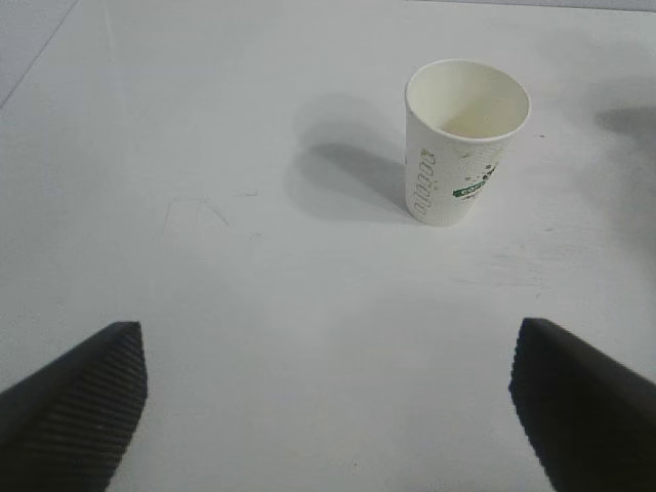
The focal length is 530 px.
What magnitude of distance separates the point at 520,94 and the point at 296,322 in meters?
0.223

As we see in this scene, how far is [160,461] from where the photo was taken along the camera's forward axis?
326mm

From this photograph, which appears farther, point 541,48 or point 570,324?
point 541,48

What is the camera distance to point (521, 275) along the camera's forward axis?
16.38 inches

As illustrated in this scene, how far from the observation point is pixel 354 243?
43.2cm

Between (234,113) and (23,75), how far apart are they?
0.229 m

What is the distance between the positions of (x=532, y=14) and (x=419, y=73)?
13.84 inches

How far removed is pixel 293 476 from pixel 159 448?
8.5 cm

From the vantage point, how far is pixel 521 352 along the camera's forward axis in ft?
0.393

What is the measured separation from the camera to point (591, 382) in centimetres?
9.2

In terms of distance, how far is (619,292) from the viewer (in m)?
0.408

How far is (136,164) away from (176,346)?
7.52 inches

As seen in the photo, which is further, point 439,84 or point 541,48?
point 541,48

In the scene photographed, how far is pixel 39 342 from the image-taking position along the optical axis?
1.217 ft

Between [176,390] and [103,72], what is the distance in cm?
36.9

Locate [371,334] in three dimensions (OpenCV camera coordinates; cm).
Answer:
(2.7, 7.4, 38.2)

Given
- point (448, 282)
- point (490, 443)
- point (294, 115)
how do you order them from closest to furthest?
point (490, 443) < point (448, 282) < point (294, 115)

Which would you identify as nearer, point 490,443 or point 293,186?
point 490,443

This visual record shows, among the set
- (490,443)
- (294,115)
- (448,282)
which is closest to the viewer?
(490,443)

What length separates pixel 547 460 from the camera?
10.9 cm

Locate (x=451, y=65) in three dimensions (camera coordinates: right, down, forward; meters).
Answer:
(0.086, -0.122, 0.389)

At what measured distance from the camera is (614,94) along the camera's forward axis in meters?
0.555

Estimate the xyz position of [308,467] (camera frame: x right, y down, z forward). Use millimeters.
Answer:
(-16, 145, 326)
